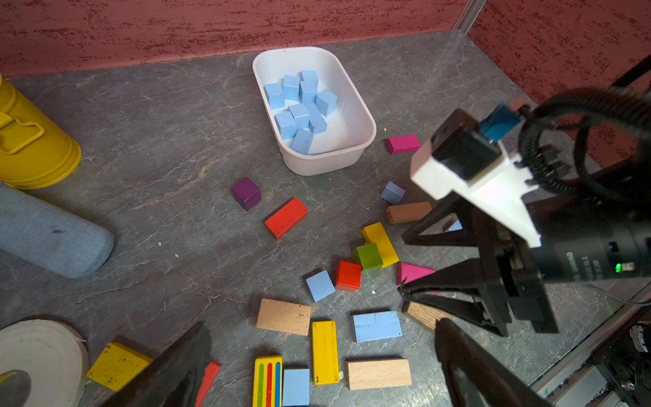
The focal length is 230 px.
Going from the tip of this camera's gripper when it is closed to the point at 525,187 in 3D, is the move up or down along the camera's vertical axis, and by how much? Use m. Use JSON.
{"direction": "up", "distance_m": 0.060}

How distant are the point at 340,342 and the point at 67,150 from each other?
0.45 metres

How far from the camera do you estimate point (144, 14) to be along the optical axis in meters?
0.41

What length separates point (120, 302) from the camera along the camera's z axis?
27.2 centimetres

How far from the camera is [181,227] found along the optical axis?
0.32 metres

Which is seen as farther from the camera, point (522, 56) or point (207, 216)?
point (522, 56)

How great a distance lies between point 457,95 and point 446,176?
53.3cm

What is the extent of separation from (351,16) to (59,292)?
718 millimetres

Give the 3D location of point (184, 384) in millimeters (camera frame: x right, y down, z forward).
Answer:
(-49, 61, 81)

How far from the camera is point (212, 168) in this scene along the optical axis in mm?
371

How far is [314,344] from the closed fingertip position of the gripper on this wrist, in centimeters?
20.4

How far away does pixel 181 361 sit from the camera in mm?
76

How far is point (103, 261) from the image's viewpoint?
277 millimetres

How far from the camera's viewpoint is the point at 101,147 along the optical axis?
0.36 meters

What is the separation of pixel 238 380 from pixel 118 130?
40.5cm

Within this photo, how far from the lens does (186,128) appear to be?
0.40 metres

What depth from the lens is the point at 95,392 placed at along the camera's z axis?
0.23 m

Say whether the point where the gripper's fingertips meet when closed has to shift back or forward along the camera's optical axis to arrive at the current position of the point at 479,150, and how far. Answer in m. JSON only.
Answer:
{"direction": "forward", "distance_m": 0.037}

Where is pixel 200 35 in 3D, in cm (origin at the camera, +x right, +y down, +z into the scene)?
(-25.3, -32.2, 47.3)

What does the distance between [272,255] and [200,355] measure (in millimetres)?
236

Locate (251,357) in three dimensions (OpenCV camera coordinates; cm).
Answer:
(-8.4, 17.0, 26.6)

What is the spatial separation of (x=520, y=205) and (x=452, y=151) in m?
0.07

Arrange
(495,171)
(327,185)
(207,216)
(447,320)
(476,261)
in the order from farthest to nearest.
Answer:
1. (327,185)
2. (207,216)
3. (476,261)
4. (495,171)
5. (447,320)

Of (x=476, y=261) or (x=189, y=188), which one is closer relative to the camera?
(x=476, y=261)

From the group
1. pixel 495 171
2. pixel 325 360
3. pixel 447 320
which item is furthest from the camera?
pixel 325 360

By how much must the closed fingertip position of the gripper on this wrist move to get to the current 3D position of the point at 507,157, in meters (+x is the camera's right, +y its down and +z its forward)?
(0.106, -0.074, 0.036)

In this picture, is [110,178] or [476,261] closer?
[476,261]
